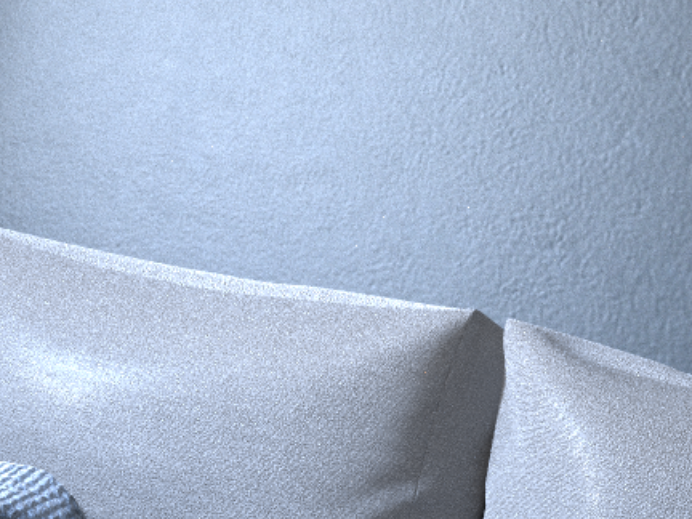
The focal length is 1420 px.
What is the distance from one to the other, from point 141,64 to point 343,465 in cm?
92

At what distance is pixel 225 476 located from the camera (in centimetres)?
168

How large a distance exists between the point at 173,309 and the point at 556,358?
0.51m

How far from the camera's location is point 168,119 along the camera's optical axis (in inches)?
89.2

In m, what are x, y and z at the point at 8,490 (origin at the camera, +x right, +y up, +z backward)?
(-0.35, -0.24, -1.47)

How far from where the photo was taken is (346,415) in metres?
1.66

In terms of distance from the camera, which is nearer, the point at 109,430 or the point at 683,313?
the point at 109,430

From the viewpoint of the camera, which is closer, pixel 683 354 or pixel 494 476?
pixel 494 476

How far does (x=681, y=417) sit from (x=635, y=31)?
2.12 feet

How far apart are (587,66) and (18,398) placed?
2.91 feet

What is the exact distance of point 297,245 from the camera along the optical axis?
213cm

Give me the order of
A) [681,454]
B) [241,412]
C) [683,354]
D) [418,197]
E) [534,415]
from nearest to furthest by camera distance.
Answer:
1. [681,454]
2. [534,415]
3. [241,412]
4. [683,354]
5. [418,197]

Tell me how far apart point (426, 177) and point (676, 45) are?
394mm

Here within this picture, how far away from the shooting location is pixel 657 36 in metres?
1.93

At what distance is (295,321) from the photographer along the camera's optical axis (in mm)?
1744

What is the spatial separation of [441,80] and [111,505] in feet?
2.53

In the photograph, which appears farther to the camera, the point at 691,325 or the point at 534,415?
the point at 691,325

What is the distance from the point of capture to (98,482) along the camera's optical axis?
68.8 inches

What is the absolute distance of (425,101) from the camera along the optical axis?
2.07 metres

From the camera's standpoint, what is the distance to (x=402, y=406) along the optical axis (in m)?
1.66

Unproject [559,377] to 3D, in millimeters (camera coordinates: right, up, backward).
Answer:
(233, -128, -1571)

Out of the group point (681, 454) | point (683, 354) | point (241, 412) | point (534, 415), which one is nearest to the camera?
point (681, 454)

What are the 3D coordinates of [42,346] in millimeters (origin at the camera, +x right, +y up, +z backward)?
(-394, -113, -1836)
